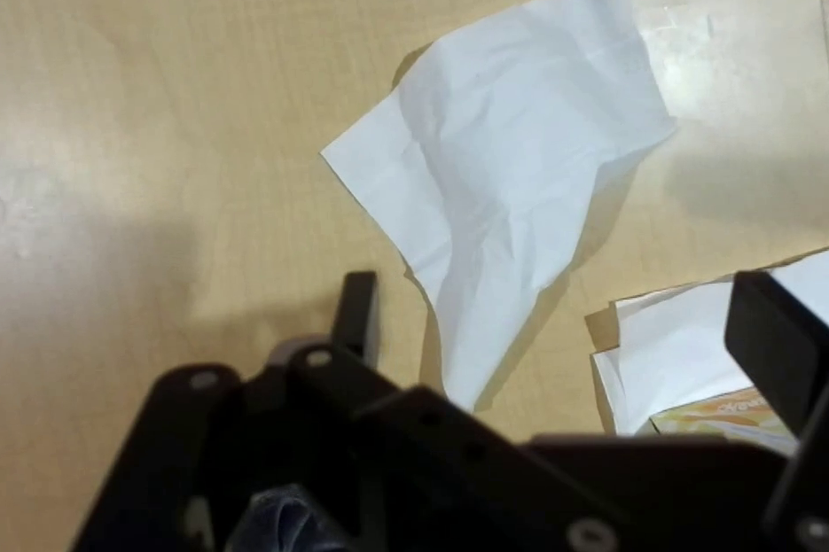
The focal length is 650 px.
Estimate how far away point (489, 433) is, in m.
0.090
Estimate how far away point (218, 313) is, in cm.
35.6
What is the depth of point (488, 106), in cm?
31.4
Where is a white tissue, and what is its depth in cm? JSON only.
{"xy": [520, 116], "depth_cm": 31.5}
